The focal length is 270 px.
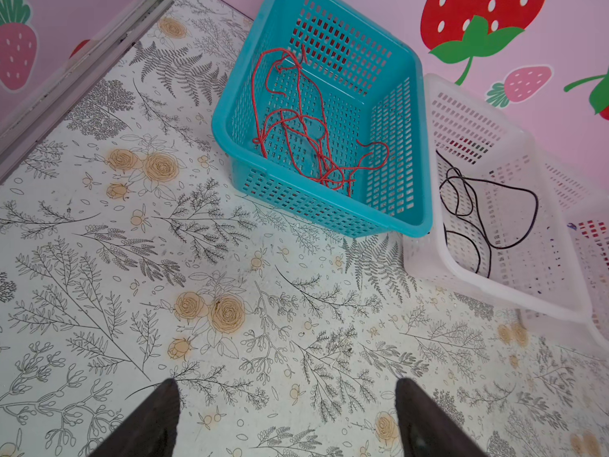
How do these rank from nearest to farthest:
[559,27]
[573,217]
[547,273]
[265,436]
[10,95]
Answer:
[265,436], [10,95], [547,273], [559,27], [573,217]

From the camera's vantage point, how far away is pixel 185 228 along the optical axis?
0.308m

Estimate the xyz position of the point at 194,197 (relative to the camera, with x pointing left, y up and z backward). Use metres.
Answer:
(0.135, 0.035, -0.326)

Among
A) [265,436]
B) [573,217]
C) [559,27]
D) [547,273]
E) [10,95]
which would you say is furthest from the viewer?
[573,217]

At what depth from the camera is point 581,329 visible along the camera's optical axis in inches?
15.42

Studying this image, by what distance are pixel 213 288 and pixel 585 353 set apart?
2.234 feet

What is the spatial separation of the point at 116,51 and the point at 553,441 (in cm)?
82.4

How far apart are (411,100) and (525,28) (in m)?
0.230

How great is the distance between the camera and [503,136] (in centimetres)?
54.9

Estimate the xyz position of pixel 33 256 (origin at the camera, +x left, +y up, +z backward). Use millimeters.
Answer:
(251, -24, -238)

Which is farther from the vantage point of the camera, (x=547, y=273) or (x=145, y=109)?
(x=547, y=273)

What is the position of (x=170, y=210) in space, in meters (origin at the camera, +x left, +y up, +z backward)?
(0.156, 0.019, -0.308)

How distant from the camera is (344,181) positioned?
438 millimetres

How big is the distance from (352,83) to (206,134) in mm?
296

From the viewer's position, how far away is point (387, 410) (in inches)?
12.86

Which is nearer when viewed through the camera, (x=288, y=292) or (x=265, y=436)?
(x=265, y=436)

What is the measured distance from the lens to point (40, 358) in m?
0.214

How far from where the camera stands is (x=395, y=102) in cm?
47.3

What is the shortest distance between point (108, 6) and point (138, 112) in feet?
0.659

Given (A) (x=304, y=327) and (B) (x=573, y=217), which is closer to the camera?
(A) (x=304, y=327)

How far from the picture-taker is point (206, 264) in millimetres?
302

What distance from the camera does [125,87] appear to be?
34.4 cm

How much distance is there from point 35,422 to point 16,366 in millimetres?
45
